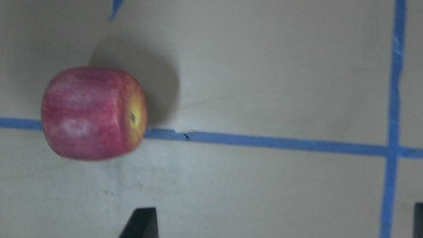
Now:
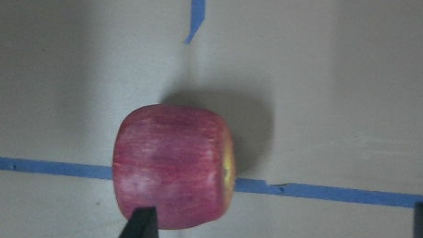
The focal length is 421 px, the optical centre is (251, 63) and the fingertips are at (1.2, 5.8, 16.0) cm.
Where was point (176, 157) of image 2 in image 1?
[88, 103]
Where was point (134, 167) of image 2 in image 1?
[56, 112]
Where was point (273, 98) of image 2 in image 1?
[178, 63]
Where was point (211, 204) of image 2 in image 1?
[116, 138]
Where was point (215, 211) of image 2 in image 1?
[121, 145]
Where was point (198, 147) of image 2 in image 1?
[105, 95]
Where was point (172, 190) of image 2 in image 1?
[85, 128]
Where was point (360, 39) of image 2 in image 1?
[244, 15]
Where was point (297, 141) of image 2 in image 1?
[198, 98]
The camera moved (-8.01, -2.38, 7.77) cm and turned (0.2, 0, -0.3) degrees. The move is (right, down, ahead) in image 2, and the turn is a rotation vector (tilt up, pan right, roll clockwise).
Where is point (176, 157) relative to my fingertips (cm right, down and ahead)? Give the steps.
Match in image 1: (88, 103)
Lens distortion: small
With the camera's turn undone = (88, 103) rotated by (-0.2, 0, 0.3) degrees = (88, 104)
Parallax in x = 88 - 176 = -88 px
Pixels from centre = 88 - 251 = -163 px
Depth = (focal length * move right - pixels from centre * move ahead) / parallax = (421 * (-8.01) - (-163) * 7.77) / (-88) = (-3372.21 - (-1266.51)) / (-88) = -2105.7 / (-88) = 23.9 cm
Right of the camera = (x - centre x) * depth / focal length = (176 - 251) * 23.9 / 421 = -4.3 cm
Down from the camera = (y - centre y) * depth / focal length = (157 - 63) * 23.9 / 421 = 5.3 cm
From the fingertips = (right, down, depth) - fingertips = (-4.3, 5.3, 23.9) - (1.2, 5.8, 16.0) = (-5.5, -0.5, 7.9) cm
Is that point where the fingertips would close? no
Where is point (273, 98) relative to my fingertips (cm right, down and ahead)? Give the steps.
Match in image 1: (178, 63)
Lens distortion: small
With the camera's turn undone = (178, 63) rotated by (-0.2, 0, 0.3) degrees = (178, 64)
Parallax in x = 178 - 273 = -95 px
Pixels from centre = 178 - 251 = -73 px
Depth = (focal length * move right - pixels from centre * move ahead) / parallax = (421 * (-8.01) - (-73) * 7.77) / (-95) = (-3372.21 - (-567.21)) / (-95) = -2805 / (-95) = 29.5 cm
Right of the camera = (x - centre x) * depth / focal length = (273 - 251) * 29.5 / 421 = 1.5 cm
Down from the camera = (y - centre y) * depth / focal length = (98 - 63) * 29.5 / 421 = 2.5 cm
From the fingertips = (right, down, depth) - fingertips = (1.5, 2.5, 29.5) - (1.2, 5.8, 16.0) = (0.3, -3.3, 13.5) cm
Is that point where the fingertips would close? no
